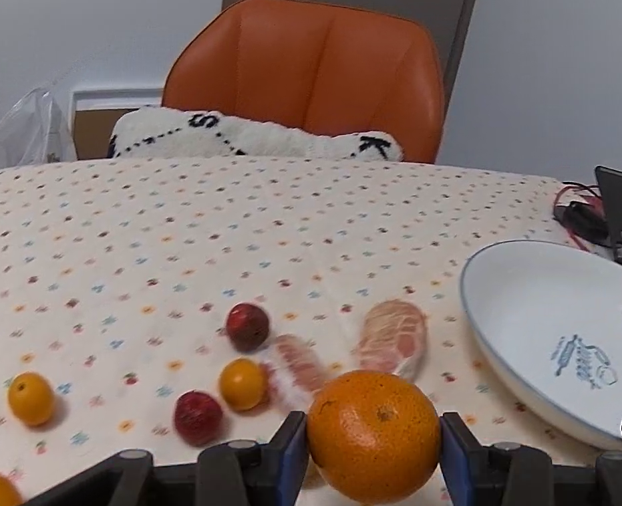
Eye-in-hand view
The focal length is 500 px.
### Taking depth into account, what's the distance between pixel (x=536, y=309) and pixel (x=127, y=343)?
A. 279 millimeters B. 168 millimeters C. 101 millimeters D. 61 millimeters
A. 279 millimeters

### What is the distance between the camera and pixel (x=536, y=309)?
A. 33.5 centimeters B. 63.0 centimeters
A. 33.5 centimeters

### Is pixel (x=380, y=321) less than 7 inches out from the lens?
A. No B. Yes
A. No

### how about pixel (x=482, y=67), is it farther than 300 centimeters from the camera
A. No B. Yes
A. No

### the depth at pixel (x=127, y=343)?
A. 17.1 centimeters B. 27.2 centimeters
B. 27.2 centimeters

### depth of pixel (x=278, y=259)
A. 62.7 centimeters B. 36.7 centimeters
B. 36.7 centimeters

